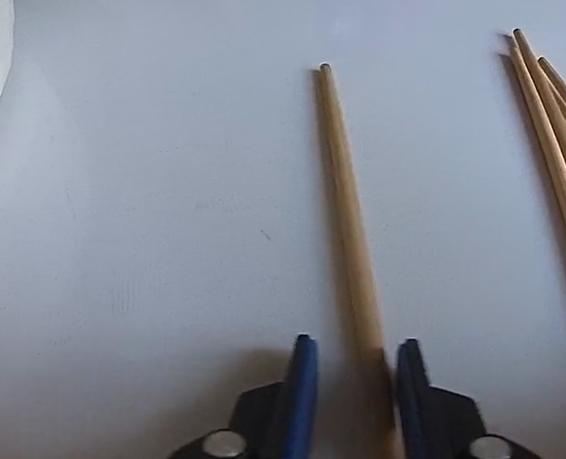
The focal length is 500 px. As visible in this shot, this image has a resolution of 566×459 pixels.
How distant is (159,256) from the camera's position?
0.152 meters

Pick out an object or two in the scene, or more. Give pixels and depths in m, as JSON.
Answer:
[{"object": "lone chopstick", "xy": [346, 205], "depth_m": 0.158}, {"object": "white tabletop", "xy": [196, 140], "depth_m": 0.179}]

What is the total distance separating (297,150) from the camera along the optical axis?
0.174 metres

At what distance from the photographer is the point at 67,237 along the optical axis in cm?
15.7

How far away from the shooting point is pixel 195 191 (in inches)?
6.52

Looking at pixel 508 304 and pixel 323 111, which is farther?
pixel 323 111

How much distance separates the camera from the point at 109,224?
0.524 ft

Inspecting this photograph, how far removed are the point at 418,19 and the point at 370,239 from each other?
133 mm

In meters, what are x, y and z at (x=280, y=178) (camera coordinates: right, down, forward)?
(-0.001, -0.017, 0.167)

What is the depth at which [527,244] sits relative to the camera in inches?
5.85

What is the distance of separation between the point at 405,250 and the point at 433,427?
0.073 m

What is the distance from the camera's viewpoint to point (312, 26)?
219mm

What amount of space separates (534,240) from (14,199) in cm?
18.7

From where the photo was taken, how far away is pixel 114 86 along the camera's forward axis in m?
0.200

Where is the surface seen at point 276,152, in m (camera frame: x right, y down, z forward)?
(-0.002, -0.027, 0.174)

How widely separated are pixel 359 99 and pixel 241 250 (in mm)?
81

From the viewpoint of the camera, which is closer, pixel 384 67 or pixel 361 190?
pixel 361 190

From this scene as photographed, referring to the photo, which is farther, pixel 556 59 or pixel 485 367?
pixel 556 59
